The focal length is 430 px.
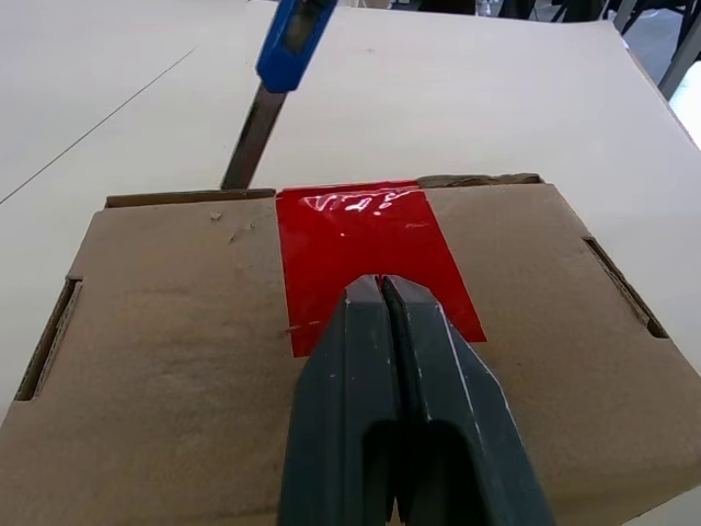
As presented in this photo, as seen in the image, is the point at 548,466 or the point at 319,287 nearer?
the point at 548,466

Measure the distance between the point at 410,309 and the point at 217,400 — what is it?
1.86 inches

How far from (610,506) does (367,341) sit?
0.065 m

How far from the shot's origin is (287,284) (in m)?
0.117

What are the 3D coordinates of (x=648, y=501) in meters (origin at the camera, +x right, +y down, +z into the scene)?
(0.062, 0.049, 0.088)

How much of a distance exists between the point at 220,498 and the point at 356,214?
0.087 m

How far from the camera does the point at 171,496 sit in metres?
0.078

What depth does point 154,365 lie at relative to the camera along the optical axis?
0.323 ft

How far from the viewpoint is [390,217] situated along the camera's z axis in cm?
13.7

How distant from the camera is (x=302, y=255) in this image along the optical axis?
0.408 feet

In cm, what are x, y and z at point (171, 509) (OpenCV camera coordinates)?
(-3.2, 4.4, 7.7)

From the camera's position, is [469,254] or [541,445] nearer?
[541,445]

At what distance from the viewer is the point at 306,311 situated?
0.110 metres

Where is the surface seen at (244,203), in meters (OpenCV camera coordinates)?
(-0.034, -0.020, 0.140)

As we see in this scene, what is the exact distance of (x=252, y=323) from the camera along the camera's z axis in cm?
10.7

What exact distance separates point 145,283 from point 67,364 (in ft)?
0.090

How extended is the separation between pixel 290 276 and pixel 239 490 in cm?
5.5

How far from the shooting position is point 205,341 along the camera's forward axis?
0.338 feet

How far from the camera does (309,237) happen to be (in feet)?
0.426

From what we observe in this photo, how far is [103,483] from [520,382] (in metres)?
0.088
